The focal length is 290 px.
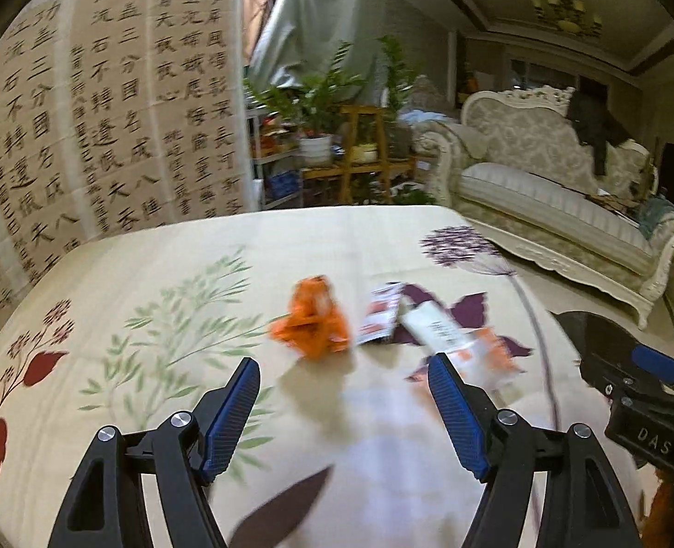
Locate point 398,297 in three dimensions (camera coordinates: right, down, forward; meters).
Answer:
(0.050, 0.019, 0.229)

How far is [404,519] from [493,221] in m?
1.615

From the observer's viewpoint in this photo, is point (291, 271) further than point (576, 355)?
Yes

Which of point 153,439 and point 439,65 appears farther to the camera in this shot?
point 439,65

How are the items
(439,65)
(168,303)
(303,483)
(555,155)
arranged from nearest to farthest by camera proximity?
(303,483) → (168,303) → (555,155) → (439,65)

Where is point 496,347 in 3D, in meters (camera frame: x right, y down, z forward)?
(0.117, 0.053, 0.179)

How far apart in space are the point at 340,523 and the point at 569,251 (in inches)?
64.92

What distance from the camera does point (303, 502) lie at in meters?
0.117

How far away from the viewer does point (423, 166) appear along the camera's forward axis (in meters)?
2.397

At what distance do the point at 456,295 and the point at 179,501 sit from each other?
0.268 metres

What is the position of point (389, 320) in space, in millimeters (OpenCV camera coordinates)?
(39, 35, 207)

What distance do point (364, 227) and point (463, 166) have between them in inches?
54.01

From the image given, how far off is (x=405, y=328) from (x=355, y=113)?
3.620ft

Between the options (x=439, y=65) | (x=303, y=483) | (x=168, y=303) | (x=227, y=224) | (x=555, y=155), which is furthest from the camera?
(x=439, y=65)

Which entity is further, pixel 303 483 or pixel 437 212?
pixel 437 212

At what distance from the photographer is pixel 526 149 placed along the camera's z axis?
1533mm

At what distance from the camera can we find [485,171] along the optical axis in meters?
1.360

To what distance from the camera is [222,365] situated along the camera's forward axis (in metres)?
0.198

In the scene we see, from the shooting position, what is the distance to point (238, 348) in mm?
213

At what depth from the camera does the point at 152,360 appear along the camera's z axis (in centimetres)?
19.6

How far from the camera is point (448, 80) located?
3632 mm

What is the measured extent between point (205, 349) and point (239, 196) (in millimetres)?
949

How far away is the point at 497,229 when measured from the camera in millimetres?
1410
